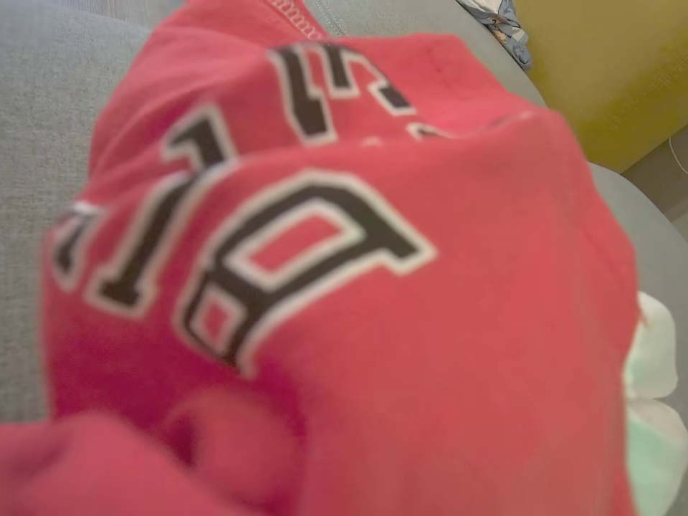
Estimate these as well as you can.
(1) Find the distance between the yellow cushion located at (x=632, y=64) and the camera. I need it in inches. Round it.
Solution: 25 inches or so.
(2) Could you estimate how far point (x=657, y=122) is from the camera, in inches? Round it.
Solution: Its depth is about 26 inches.
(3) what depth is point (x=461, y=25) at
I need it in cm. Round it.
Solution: Its depth is about 60 centimeters.
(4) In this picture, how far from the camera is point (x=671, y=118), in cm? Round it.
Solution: 66 centimeters, roughly.
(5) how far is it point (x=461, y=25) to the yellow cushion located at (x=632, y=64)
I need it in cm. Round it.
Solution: I'd say 36 centimeters.
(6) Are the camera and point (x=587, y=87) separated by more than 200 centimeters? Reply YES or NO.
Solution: NO
